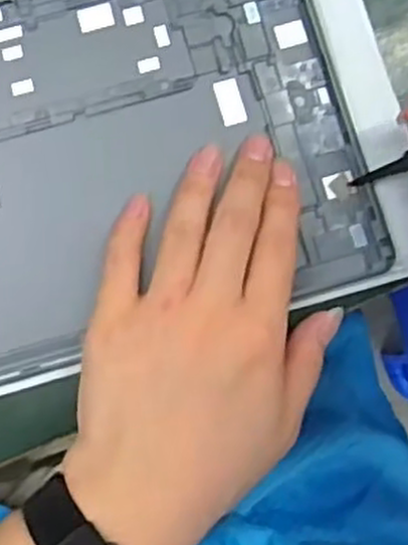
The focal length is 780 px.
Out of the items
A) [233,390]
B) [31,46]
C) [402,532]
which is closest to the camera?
[233,390]

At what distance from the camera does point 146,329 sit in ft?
1.036

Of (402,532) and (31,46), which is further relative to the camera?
(402,532)

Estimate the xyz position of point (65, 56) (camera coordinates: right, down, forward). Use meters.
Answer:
(-0.063, -0.099, 0.347)

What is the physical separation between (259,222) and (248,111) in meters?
0.058

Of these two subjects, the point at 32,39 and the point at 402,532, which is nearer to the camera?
the point at 32,39

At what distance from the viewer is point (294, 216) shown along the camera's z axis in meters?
0.343

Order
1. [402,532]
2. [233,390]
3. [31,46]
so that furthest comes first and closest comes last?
[402,532]
[31,46]
[233,390]

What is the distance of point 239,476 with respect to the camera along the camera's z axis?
1.030 ft

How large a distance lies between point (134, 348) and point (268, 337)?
0.175ft

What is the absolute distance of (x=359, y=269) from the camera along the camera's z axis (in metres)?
0.359

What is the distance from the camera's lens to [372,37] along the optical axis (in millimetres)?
367

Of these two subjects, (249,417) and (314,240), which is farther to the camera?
(314,240)

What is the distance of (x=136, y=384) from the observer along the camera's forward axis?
0.310 metres

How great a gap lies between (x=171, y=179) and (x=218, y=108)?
0.040 metres

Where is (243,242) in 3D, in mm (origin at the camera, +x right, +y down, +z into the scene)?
(16, -13, 329)

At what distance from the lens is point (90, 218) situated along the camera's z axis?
345 millimetres

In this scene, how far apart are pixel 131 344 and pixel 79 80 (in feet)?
0.404

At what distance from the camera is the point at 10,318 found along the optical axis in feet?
1.123

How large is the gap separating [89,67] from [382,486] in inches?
13.66

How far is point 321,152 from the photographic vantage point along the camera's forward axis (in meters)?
0.361

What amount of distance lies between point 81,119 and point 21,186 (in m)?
0.041

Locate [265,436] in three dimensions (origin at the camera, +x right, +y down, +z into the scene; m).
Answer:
(0.023, 0.063, 0.321)
